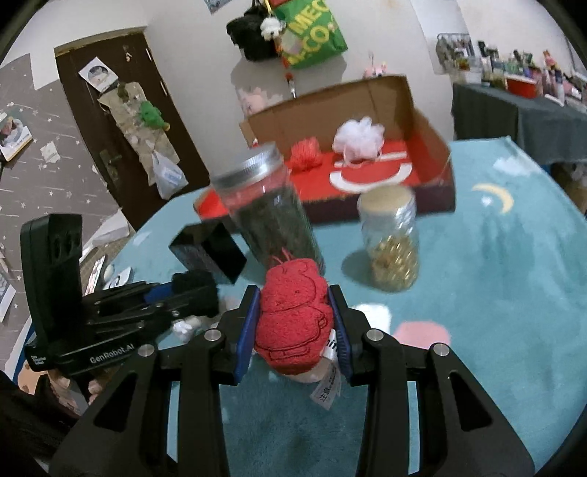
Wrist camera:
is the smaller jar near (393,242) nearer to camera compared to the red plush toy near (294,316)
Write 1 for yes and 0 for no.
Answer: 0
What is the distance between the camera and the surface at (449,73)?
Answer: 750 mm
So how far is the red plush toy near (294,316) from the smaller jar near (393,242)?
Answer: 84 mm
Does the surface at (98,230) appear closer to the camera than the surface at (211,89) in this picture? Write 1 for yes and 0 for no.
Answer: 1
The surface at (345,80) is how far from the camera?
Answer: 1011 mm
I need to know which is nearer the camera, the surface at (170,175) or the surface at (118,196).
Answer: the surface at (118,196)
